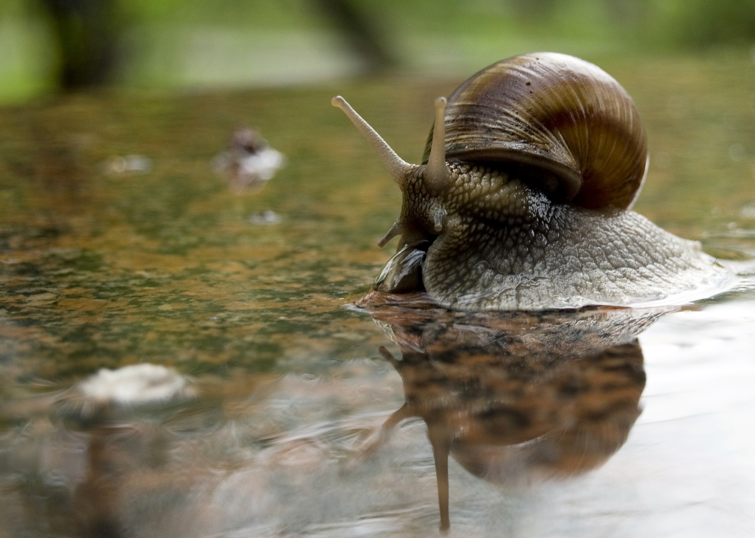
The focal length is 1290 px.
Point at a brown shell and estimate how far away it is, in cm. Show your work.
Position in the image: (552, 128)
Edges: (453, 93), (646, 159)
Size in pixels = sqrt((646 - 453)^2 + (159 - 93)^2) = 204 px
Physical size: about 3.7 cm
Distance from the camera = focal length * physical size / size in pixels = 1290 * 3.7 / 204 = 23.4 cm
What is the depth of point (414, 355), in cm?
19.8
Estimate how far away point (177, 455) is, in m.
0.169
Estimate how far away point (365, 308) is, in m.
0.219
